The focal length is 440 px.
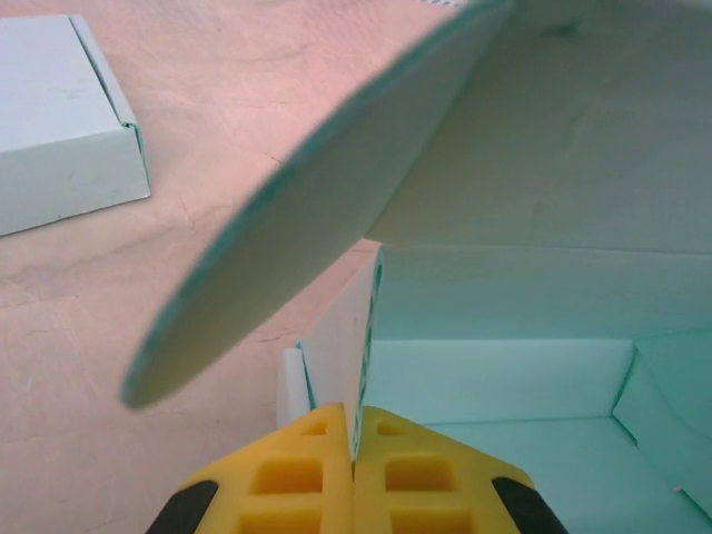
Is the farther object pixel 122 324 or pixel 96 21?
pixel 96 21

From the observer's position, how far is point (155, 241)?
0.206 metres

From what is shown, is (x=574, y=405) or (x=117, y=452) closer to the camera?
(x=117, y=452)

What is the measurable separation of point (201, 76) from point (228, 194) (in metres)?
0.112

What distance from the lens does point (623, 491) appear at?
17.5 cm

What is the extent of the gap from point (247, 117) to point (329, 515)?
25.9cm

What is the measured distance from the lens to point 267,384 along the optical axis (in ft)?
0.578

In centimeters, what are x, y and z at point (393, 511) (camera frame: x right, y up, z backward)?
(0.6, -3.2, -5.6)

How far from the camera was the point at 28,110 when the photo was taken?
0.597 feet

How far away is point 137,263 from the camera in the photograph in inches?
7.77

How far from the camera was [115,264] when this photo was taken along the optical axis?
0.639 feet

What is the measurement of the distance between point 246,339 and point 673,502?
7.33 inches

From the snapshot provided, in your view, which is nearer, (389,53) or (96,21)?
(96,21)

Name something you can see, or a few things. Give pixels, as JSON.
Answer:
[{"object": "raised lid", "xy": [312, 211]}]

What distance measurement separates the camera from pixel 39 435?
0.150 metres

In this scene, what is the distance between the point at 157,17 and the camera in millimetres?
323

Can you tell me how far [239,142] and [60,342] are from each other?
0.144 m

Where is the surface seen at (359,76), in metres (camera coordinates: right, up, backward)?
(0.008, 0.144, -0.326)
